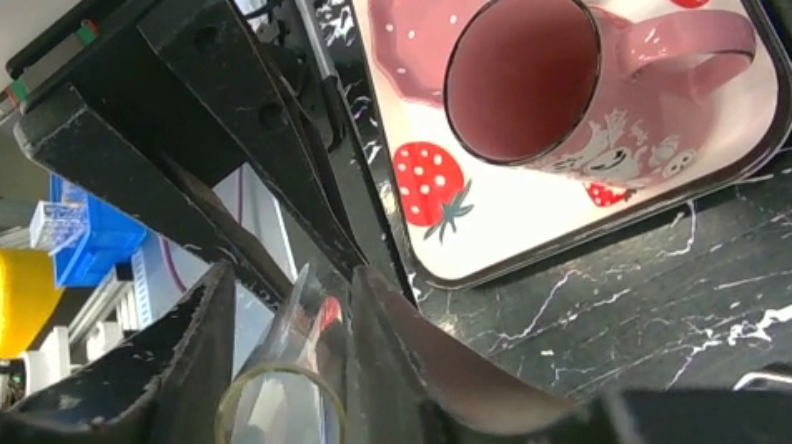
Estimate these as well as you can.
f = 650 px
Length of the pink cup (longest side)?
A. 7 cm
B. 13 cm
B. 13 cm

